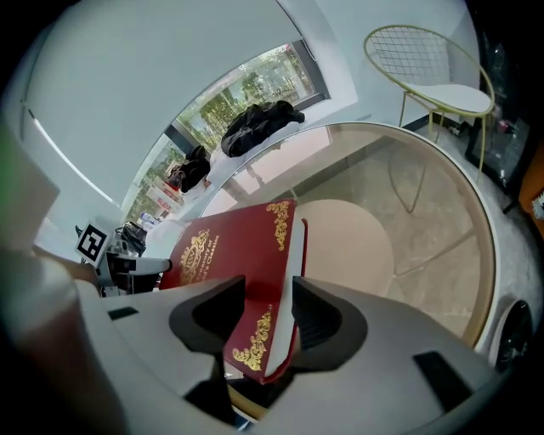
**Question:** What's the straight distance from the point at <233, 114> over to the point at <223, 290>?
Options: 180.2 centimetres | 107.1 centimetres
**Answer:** 107.1 centimetres

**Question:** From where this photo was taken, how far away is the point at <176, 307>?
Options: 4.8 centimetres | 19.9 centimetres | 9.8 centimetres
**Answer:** 4.8 centimetres

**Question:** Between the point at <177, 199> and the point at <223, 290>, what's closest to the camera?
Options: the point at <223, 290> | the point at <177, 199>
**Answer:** the point at <223, 290>

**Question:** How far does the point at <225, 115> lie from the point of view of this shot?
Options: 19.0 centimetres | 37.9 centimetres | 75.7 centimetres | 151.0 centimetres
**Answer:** 75.7 centimetres

